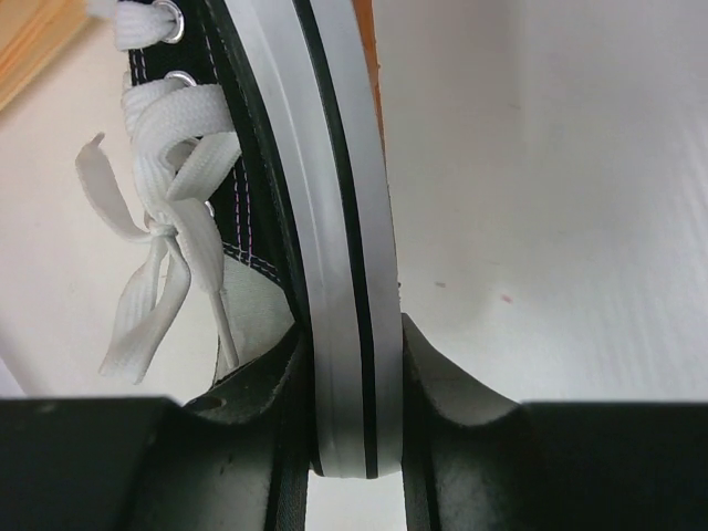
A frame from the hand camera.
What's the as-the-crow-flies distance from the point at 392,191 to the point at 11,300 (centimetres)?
37.8 centimetres

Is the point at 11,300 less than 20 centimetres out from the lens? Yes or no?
no

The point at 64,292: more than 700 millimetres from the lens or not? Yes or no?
no

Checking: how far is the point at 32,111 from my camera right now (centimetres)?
27.6 centimetres

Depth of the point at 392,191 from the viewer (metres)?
0.185 metres

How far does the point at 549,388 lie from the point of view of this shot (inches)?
7.2 inches

